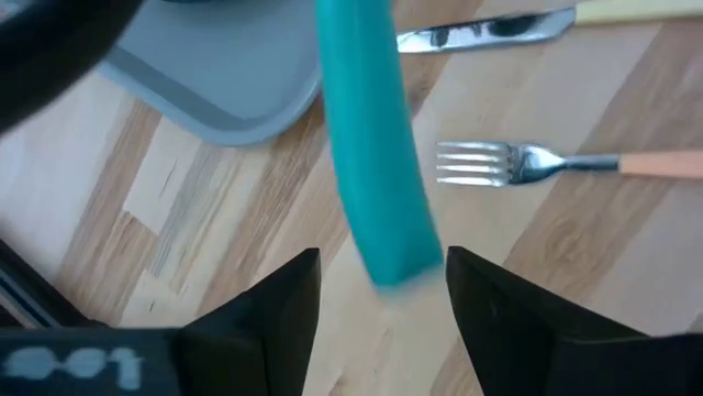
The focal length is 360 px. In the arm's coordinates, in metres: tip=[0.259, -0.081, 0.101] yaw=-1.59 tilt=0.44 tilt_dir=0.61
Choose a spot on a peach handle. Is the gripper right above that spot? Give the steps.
Peach handle: pixel (677, 164)
Where the gripper would land: (420, 232)
Error right in the image ≈ 0.131 m
Error up in the image ≈ 0.038 m
Image right, in the arm's axes = (cos(yaw), sin(yaw)) = (cos(-1.59), sin(-1.59)) = (-0.019, -1.000)
Image up, in the arm's axes = (-sin(yaw), cos(yaw)) = (1.000, -0.019)
Move = error right × image right + error up × image up = 0.131 × (-0.019, -1.000) + 0.038 × (1.000, -0.019) = (0.036, -0.132) m
Target = tip + move = (0.259, -0.081) + (0.036, -0.132) = (0.295, -0.213) m
Length of the move = √(0.036² + (-0.132)²) = 0.137 m
Lined up (within 0.02 m)? 0.137 ≥ 0.02, so no
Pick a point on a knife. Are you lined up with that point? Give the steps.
Knife: pixel (506, 31)
Where the gripper would land: (420, 232)
Error right in the image ≈ 0.051 m
Error up in the image ≈ 0.116 m
Image right, in the arm's axes = (cos(yaw), sin(yaw)) = (cos(-1.59), sin(-1.59)) = (-0.019, -1.000)
Image up, in the arm's axes = (-sin(yaw), cos(yaw)) = (1.000, -0.019)
Move = error right × image right + error up × image up = 0.051 × (-0.019, -1.000) + 0.116 × (1.000, -0.019) = (0.115, -0.053) m
Target = tip + move = (0.259, -0.081) + (0.115, -0.053) = (0.374, -0.134) m
Length of the move = √(0.115² + (-0.053)²) = 0.127 m
Lined up (within 0.02 m)? 0.127 ≥ 0.02, so no
